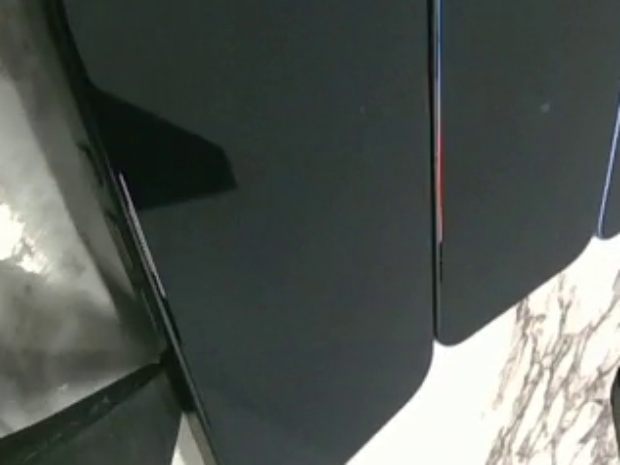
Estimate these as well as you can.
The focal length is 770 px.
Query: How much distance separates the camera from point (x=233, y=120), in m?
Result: It's 0.133 meters away.
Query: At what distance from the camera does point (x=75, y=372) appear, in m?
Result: Approximately 0.148 meters.
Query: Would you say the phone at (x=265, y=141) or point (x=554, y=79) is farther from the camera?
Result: I think point (x=554, y=79).
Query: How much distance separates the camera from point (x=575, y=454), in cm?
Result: Point (x=575, y=454) sits about 34.8 centimeters away.
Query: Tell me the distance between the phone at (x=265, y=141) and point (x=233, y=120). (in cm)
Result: Somewhere around 0.9 centimeters.
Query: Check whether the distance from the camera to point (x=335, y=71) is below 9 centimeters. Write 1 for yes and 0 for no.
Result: 0
